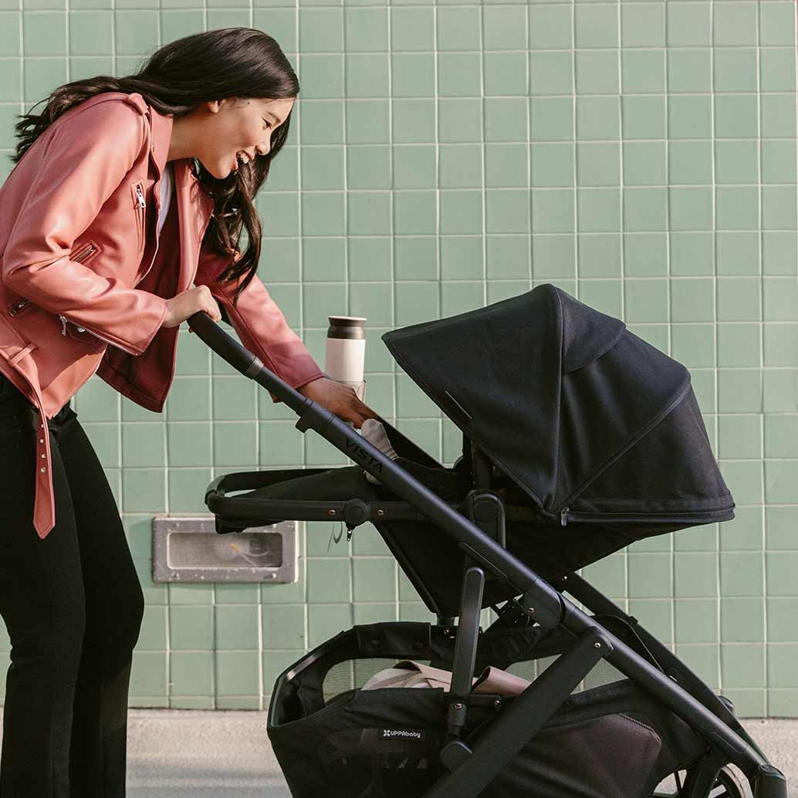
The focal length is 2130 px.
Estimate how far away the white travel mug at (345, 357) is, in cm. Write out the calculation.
Edges: (361, 317), (360, 399)
Physical size: about 19.0 cm
Size in pixels = sqrt((361 - 360)^2 + (399 - 317)^2) = 82 px
Depth = focal length * physical size / size in pixels = 2130 * 19.0 / 82 = 493.5 cm
